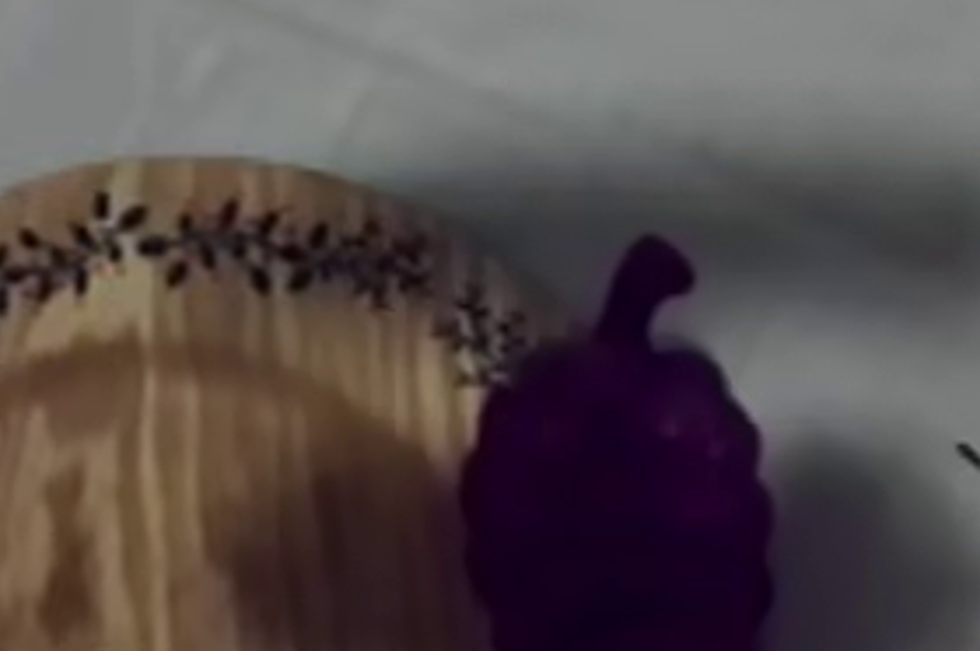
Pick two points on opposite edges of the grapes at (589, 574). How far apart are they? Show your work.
Actual size ~ 5.9 cm
Endpoints: (479, 595), (771, 540)
Apparent size = sqrt((771 - 479)**2 + (595 - 540)**2) = 297 px
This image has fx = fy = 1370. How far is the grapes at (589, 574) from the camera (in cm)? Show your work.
Distance from the camera = focal length * actual size / apparent size = 1370 * 5.9 / 297 = 27.2 cm
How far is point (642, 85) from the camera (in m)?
0.329
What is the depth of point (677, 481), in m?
0.257
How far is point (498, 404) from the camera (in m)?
0.273
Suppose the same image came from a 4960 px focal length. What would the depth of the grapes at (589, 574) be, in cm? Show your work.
Distance from the camera = focal length * actual size / apparent size = 4960 * 5.9 / 297 = 98.5 cm
